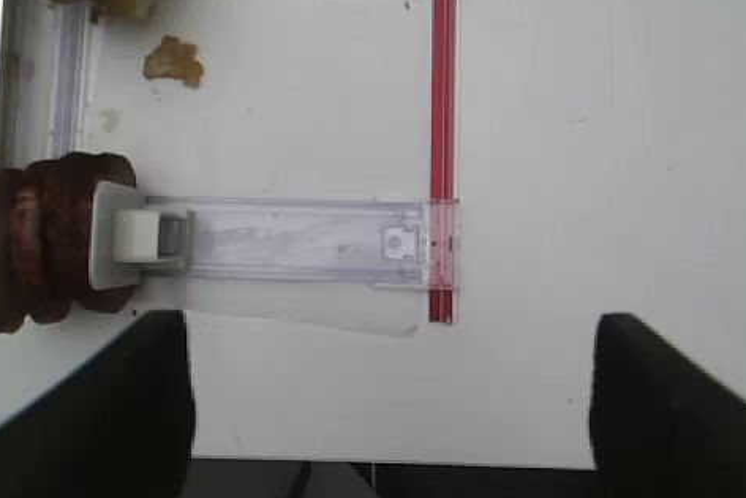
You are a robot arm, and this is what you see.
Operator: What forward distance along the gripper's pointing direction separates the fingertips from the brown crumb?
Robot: approximately 0.234 m
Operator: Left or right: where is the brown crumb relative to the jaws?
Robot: left
